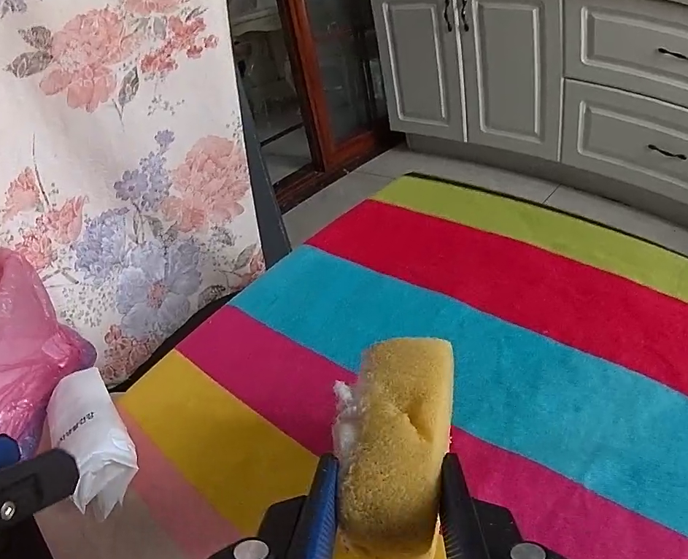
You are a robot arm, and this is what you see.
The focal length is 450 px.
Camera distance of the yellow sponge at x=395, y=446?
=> The depth is 10.9cm.
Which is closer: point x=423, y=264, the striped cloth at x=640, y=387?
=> The striped cloth at x=640, y=387, by the look of it.
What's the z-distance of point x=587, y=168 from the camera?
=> About 137.4cm.
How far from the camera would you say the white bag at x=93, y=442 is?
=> Estimated at 16.9cm.
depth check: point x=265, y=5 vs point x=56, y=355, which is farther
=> Point x=265, y=5 is further.
